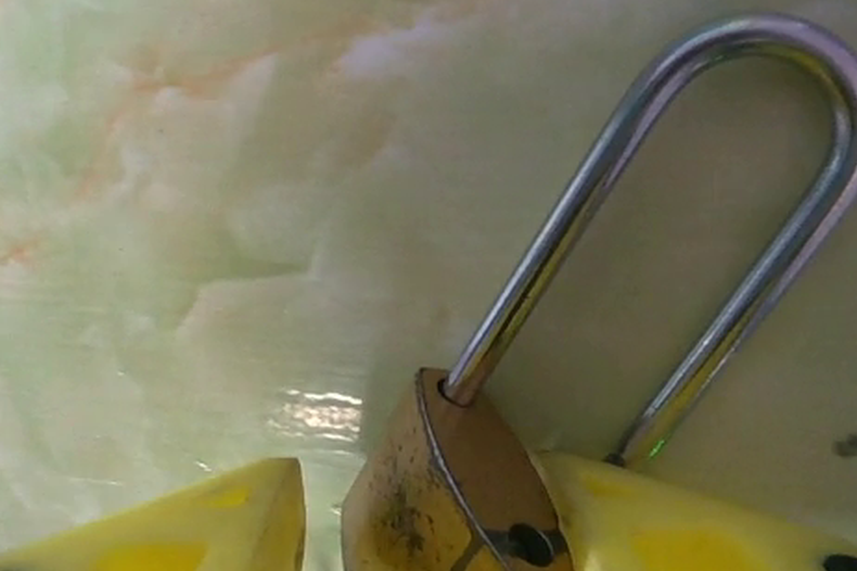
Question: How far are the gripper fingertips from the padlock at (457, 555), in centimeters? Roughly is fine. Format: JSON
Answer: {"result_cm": 2}

